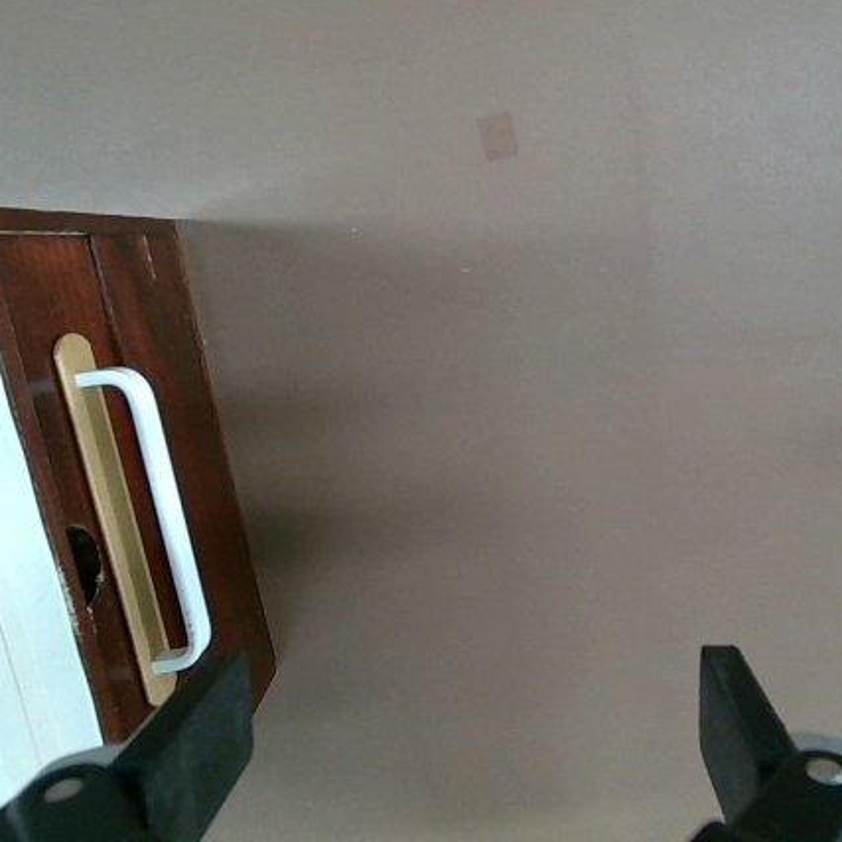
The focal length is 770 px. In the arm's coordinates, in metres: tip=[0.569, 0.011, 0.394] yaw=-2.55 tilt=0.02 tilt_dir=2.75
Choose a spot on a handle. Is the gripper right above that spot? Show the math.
Handle: at (176, 529)
Where the gripper would land: (500, 351)
Gap right in the picture ≈ -0.178 m
Gap up in the picture ≈ -0.076 m
Picture right, in the arm's axes = (cos(yaw), sin(yaw)) = (cos(-2.55), sin(-2.55)) = (-0.830, -0.558)
Picture up, in the arm's axes = (-sin(yaw), cos(yaw)) = (0.558, -0.830)
Move = gap right × picture right + gap up × picture up = -0.178 × (-0.830, -0.558) + (-0.076) × (0.558, -0.830) = (0.105, 0.162) m
Target = tip + move = (0.569, 0.011) + (0.105, 0.162) = (0.674, 0.173) m
Length of the move = √(0.105² + 0.162²) = 0.193 m
Lined up (within 0.02 m)? 0.193 ≥ 0.02, so no
